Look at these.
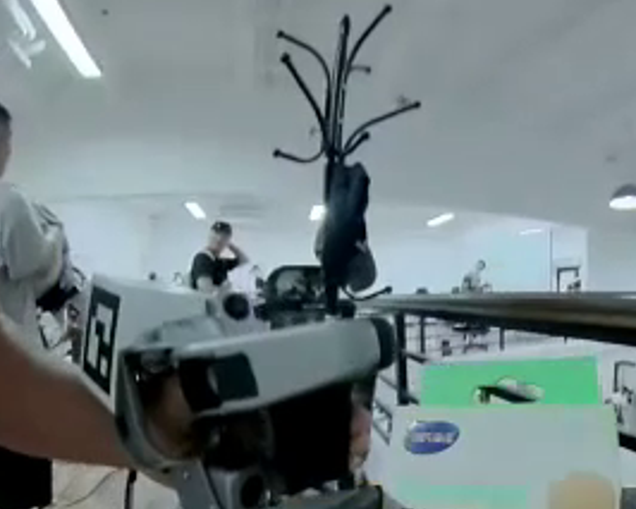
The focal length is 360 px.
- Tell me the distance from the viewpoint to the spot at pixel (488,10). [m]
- 3.16 metres
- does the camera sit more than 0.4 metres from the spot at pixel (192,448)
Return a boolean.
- False
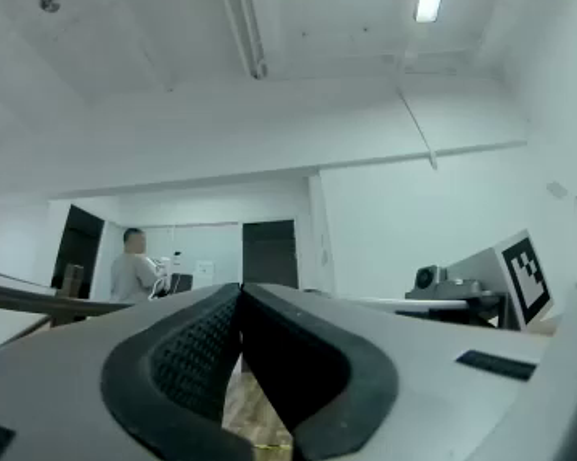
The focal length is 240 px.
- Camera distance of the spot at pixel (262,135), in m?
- 2.56 metres
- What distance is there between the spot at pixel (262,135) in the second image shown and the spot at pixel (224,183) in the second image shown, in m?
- 0.71 metres
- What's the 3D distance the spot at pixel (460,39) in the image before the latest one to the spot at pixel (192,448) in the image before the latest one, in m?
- 4.52 metres
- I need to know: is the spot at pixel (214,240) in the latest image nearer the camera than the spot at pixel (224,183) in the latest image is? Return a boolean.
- False
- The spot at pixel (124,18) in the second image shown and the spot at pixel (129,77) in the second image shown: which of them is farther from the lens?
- The spot at pixel (129,77) in the second image shown
